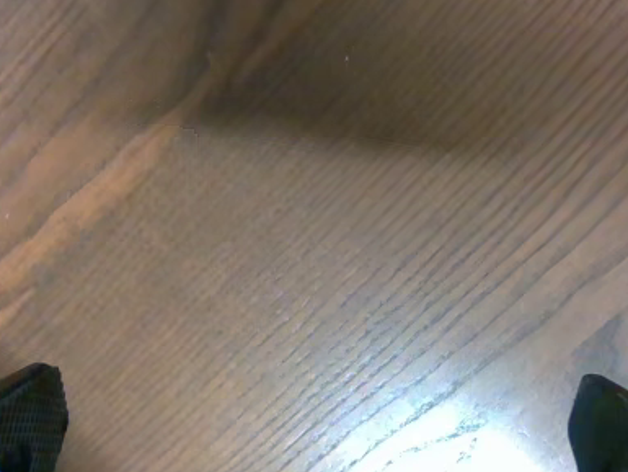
the surface at (x=588, y=92) depth (from camera): 8.4 inches.
the surface at (x=49, y=414) depth (from camera): 3.7 inches.
the surface at (x=495, y=394) depth (from camera): 8.8 inches.
the surface at (x=597, y=80) depth (from camera): 8.3 inches.
the surface at (x=108, y=182) depth (from camera): 9.6 inches.
the surface at (x=176, y=170) depth (from camera): 9.4 inches.
distance the surface at (x=588, y=92) to the surface at (x=597, y=80): 0.2 inches.
